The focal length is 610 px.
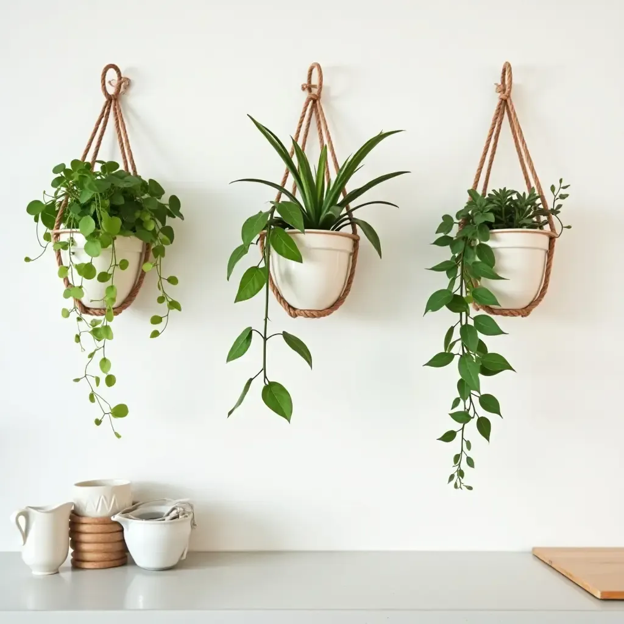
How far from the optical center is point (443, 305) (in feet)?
3.79

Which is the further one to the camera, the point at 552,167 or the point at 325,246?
the point at 552,167

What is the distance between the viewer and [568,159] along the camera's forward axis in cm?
130

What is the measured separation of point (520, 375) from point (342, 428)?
389mm

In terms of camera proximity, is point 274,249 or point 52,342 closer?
point 274,249

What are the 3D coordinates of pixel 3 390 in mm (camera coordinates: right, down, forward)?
(-628, 160, 1252)

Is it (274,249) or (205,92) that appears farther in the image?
(205,92)

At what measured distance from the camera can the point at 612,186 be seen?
1.30 meters

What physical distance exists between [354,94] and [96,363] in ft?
2.54

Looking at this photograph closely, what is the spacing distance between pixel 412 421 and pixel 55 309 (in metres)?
0.77

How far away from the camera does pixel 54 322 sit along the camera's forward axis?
4.15 ft

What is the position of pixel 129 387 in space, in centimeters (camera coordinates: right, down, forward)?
(-37, 16, 126)

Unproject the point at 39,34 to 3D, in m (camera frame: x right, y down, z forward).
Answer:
(-0.57, -0.58, 1.28)

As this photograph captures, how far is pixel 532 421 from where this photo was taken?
1.28m

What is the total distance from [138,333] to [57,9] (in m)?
0.70

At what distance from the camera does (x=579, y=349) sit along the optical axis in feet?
4.23

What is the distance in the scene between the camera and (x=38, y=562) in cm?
108

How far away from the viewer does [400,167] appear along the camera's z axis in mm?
1293

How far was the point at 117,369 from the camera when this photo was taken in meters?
1.26

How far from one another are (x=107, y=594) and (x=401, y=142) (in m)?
1.01

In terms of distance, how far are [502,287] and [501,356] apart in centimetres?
13
